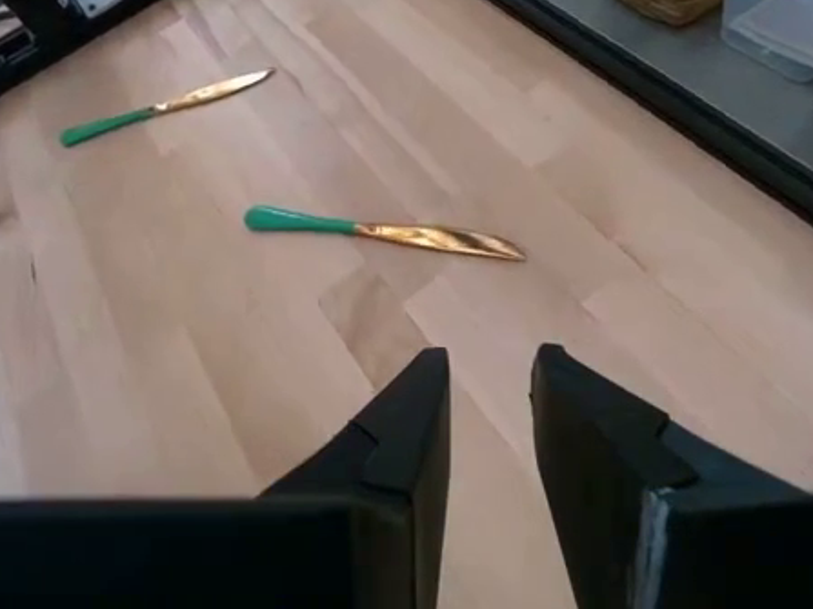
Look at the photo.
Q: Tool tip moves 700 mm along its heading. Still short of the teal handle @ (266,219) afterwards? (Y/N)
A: N
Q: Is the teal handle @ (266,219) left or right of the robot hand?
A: left
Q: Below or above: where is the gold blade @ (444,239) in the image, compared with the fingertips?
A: above
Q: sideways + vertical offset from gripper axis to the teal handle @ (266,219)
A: 146 mm left; 64 mm down
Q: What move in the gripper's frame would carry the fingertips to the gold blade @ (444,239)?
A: 3 mm left; 66 mm down; 318 mm forward
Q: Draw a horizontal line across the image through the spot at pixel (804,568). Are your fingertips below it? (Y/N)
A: N
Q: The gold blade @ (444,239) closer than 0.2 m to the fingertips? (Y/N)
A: N
